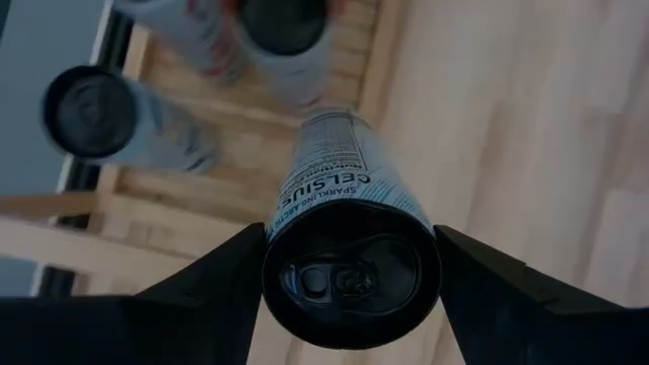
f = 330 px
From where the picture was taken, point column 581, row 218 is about 347 millimetres away.
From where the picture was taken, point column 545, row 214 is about 346 millimetres away.
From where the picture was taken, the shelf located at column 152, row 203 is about 324 millimetres away.
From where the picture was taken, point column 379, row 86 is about 330 millimetres away.
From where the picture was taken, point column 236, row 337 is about 75 millimetres away.
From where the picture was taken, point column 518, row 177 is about 347 millimetres away.
